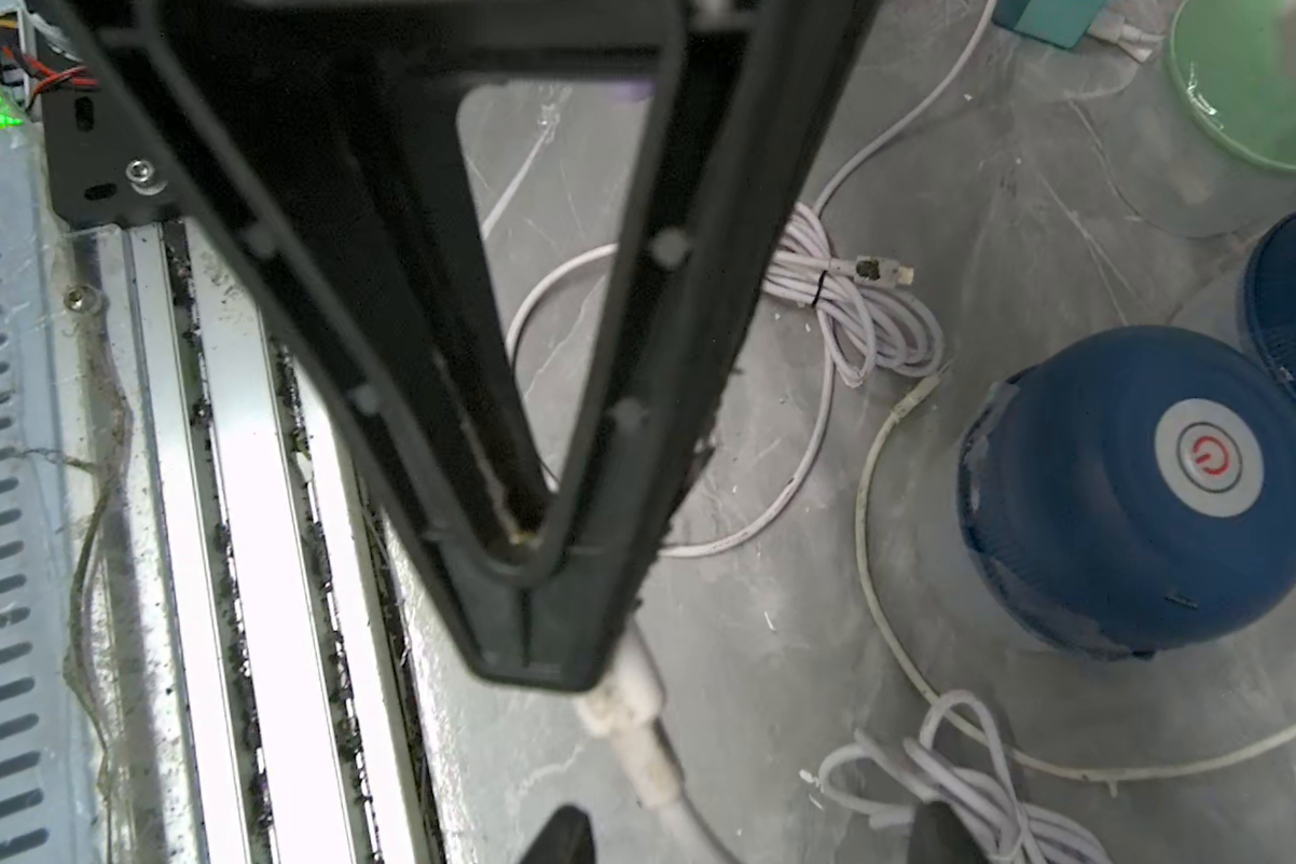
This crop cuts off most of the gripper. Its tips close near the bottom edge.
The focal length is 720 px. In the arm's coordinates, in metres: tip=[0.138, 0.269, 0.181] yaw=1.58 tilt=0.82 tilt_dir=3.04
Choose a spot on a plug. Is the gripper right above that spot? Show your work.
Plug: at (631, 703)
Going straight down, the gripper lands at: (677, 760)
Gap right in the image ≈ -0.014 m
Gap up in the image ≈ 0.016 m
Image right, in the arm's axes = (cos(yaw), sin(yaw)) = (cos(1.58), sin(1.58)) = (-0.009, 1.000)
Image up, in the arm's axes = (-sin(yaw), cos(yaw)) = (-1.000, -0.009)
Move = gap right × image right + gap up × image up = -0.014 × (-0.009, 1.000) + 0.016 × (-1.000, -0.009) = (-0.016, -0.014) m
Target = tip + move = (0.138, 0.269) + (-0.016, -0.014) = (0.122, 0.255) m
Distance to move = √((-0.016)² + (-0.014)²) = 0.021 m
Lined up (within 0.02 m)? 0.021 ≥ 0.02, so no
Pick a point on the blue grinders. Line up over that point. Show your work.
Blue grinders: at (1143, 493)
Going straight down, the gripper lands at: (677, 760)
Gap right in the image ≈ 0.109 m
Gap up in the image ≈ 0.064 m
Image right, in the arm's axes = (cos(yaw), sin(yaw)) = (cos(1.58), sin(1.58)) = (-0.009, 1.000)
Image up, in the arm's axes = (-sin(yaw), cos(yaw)) = (-1.000, -0.009)
Move = gap right × image right + gap up × image up = 0.109 × (-0.009, 1.000) + 0.064 × (-1.000, -0.009) = (-0.065, 0.108) m
Target = tip + move = (0.138, 0.269) + (-0.065, 0.108) = (0.073, 0.377) m
Distance to move = √((-0.065)² + 0.108²) = 0.126 m
Already lined up (within 0.02 m)? 0.126 ≥ 0.02, so no
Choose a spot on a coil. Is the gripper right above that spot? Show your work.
Coil: at (992, 800)
Going straight down, the gripper lands at: (677, 760)
Gap right in the image ≈ 0.115 m
Gap up in the image ≈ -0.012 m
Image right, in the arm's axes = (cos(yaw), sin(yaw)) = (cos(1.58), sin(1.58)) = (-0.009, 1.000)
Image up, in the arm's axes = (-sin(yaw), cos(yaw)) = (-1.000, -0.009)
Move = gap right × image right + gap up × image up = 0.115 × (-0.009, 1.000) + (-0.012) × (-1.000, -0.009) = (0.011, 0.115) m
Target = tip + move = (0.138, 0.269) + (0.011, 0.115) = (0.149, 0.384) m
Distance to move = √(0.011² + 0.115²) = 0.116 m
Lined up (within 0.02 m)? 0.116 ≥ 0.02, so no
